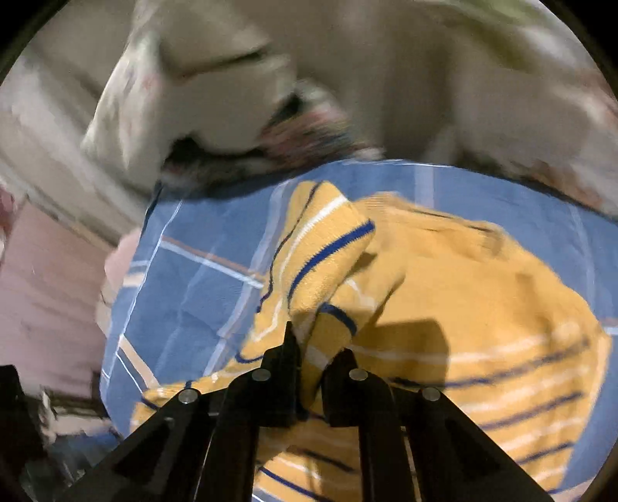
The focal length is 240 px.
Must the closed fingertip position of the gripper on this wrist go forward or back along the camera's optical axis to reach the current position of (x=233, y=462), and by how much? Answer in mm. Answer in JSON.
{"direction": "back", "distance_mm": 88}

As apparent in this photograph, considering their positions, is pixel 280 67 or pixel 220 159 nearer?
pixel 280 67

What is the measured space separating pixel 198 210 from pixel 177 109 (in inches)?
6.15

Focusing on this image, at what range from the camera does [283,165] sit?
29.1 cm

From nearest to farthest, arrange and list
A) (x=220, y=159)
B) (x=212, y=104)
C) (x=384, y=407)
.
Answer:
(x=384, y=407)
(x=212, y=104)
(x=220, y=159)

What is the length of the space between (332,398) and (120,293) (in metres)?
0.43

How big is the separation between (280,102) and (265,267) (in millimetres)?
174

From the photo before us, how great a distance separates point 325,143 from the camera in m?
0.27

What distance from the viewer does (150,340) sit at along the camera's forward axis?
260mm

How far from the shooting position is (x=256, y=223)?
258 mm

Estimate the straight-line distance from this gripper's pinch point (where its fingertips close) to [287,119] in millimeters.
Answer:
225

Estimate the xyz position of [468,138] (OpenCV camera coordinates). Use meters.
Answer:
(0.204, -0.160, 0.217)

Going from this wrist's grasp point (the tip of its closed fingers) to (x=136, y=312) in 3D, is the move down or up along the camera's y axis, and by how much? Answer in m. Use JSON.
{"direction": "down", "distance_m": 0.035}

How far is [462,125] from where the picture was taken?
208 mm

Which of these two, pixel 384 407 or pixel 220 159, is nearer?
pixel 384 407

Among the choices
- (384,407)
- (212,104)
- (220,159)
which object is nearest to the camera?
(384,407)

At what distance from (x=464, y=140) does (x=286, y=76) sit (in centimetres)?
23.1

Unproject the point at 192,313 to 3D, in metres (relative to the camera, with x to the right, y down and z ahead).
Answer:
(-0.132, 0.056, 0.247)

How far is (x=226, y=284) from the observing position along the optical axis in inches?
9.55

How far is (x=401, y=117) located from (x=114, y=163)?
0.52m

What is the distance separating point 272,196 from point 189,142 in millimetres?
135

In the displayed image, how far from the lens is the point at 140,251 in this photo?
13.36 inches

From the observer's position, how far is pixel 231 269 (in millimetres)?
247

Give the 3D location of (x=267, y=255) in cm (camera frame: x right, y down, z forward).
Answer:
(-3.9, -1.0, 23.4)

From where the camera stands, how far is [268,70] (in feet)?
0.53

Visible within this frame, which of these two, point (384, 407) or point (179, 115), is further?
point (179, 115)

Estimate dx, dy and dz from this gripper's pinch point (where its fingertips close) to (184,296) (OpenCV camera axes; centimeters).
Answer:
(-15.0, 0.2, 13.2)
